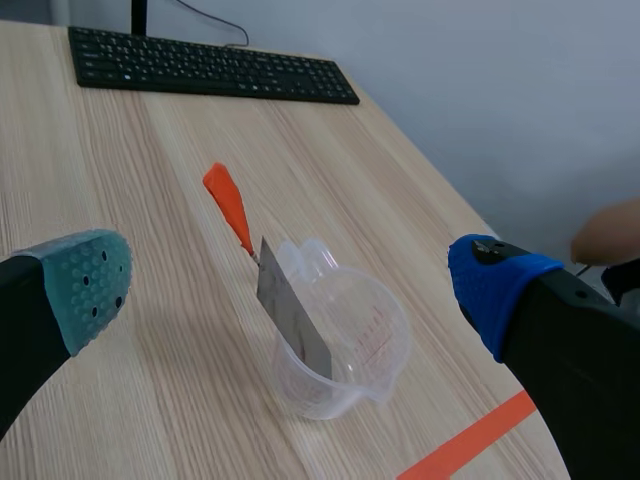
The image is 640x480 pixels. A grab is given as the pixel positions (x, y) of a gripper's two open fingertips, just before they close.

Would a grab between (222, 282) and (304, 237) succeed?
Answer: No

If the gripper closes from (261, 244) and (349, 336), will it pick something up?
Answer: No

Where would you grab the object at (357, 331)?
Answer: [[255, 323], [341, 260]]

